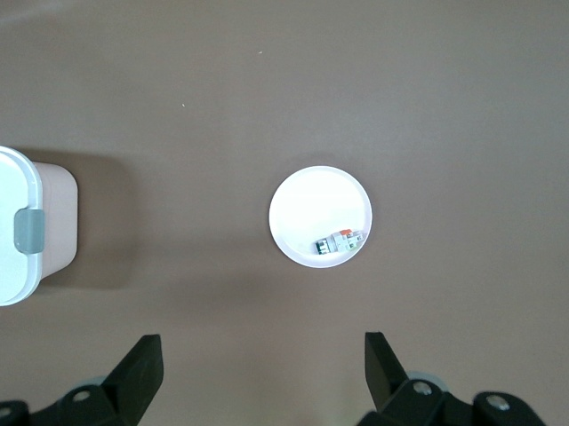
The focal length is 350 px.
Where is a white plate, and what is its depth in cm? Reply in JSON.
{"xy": [321, 201], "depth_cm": 62.6}
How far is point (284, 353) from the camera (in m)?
0.663
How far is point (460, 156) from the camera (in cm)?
61.9
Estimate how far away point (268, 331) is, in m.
0.659
